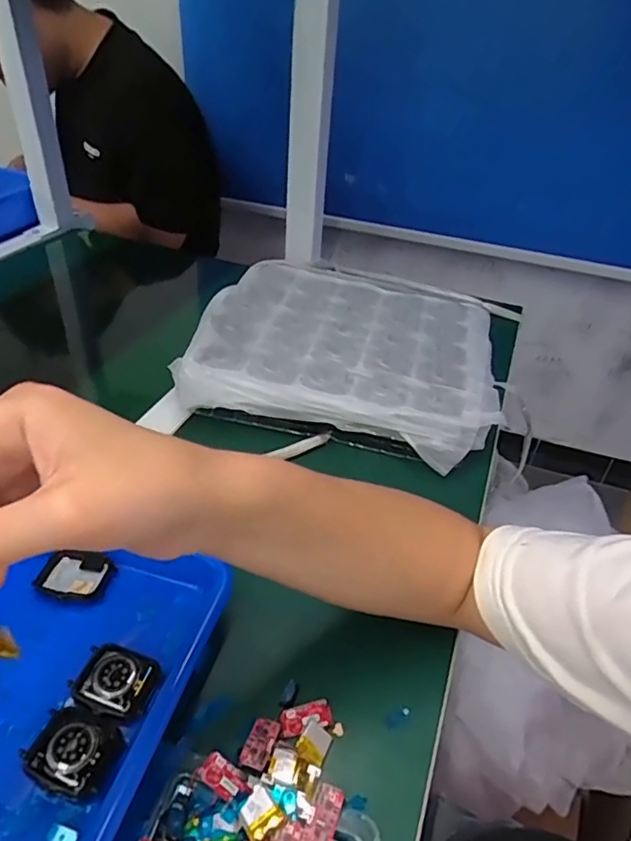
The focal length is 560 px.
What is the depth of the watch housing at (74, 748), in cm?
29.3
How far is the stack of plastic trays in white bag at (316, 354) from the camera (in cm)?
58.6
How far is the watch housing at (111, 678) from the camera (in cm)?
32.2
